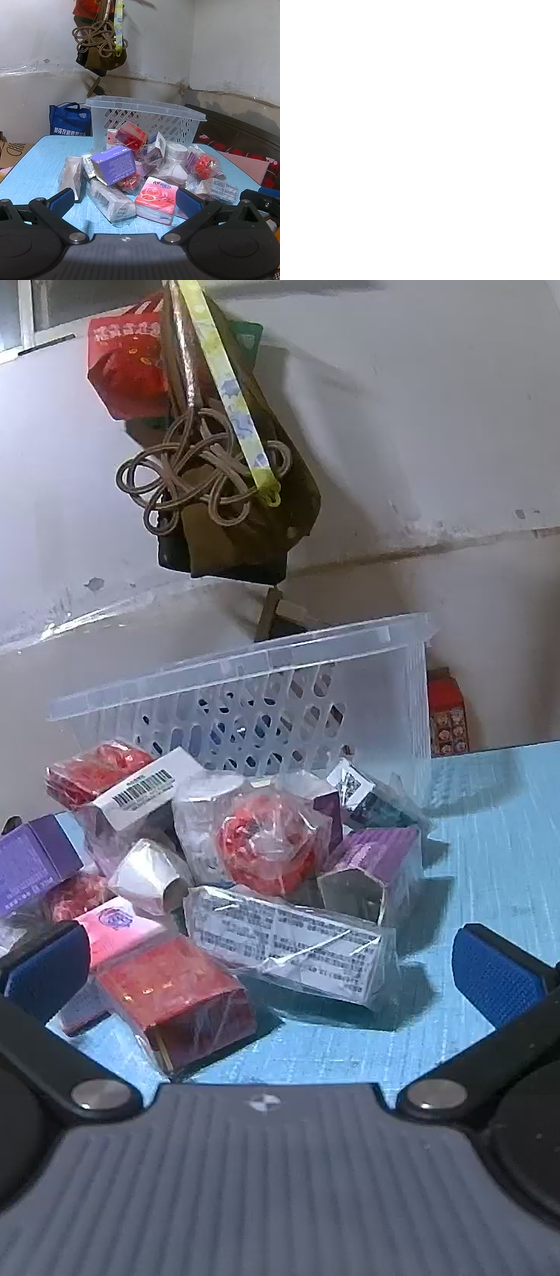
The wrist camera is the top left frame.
Question: For my lab report, what is the width of the purple box @ x=115, y=165?
Answer: around 6.0 centimetres

Question: Okay, the blue bag @ x=69, y=123 versus the pink tissue pack @ x=156, y=199: which one's closer to the camera?
Answer: the pink tissue pack

